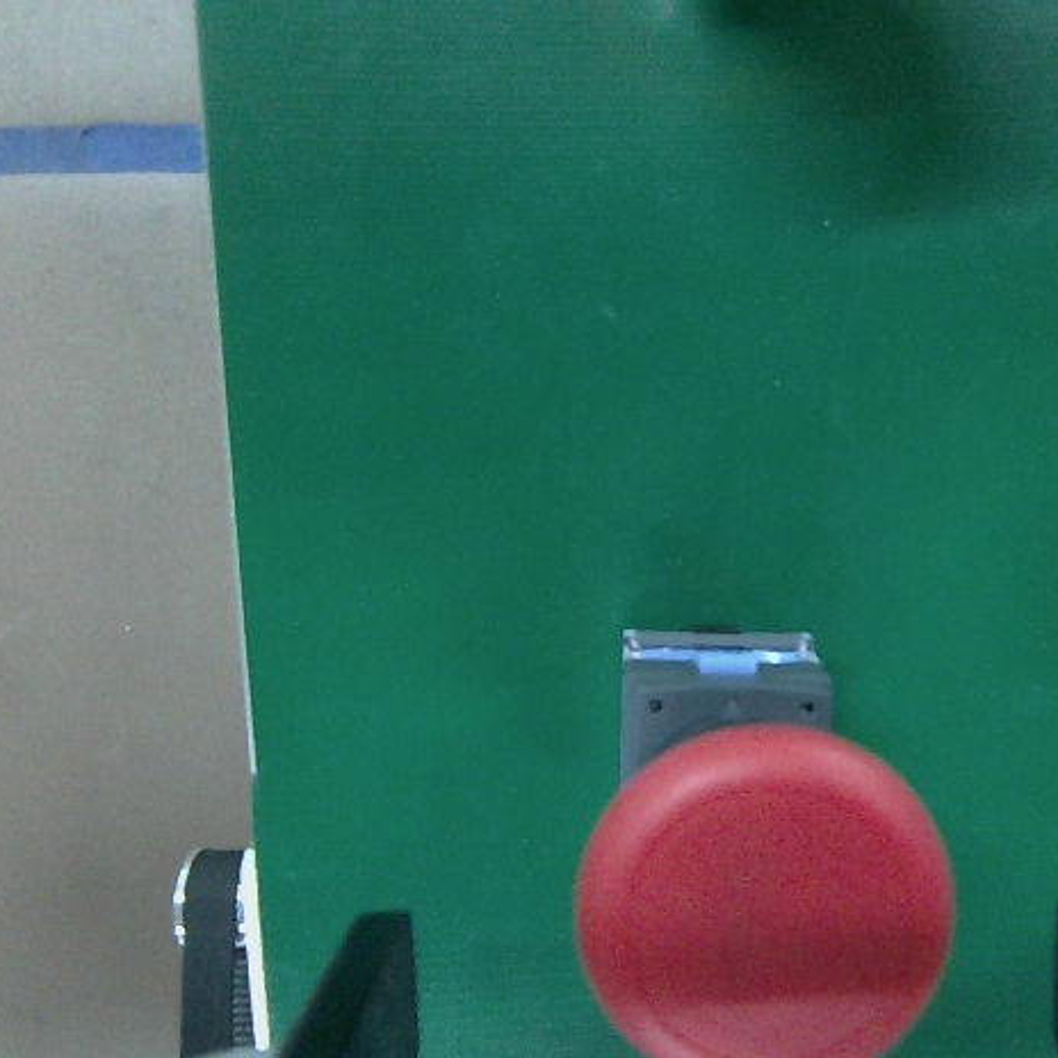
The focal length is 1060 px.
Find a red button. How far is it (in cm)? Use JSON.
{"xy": [764, 910], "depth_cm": 13.8}
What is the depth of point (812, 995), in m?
0.139
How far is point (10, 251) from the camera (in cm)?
23.3
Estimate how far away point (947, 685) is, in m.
0.175
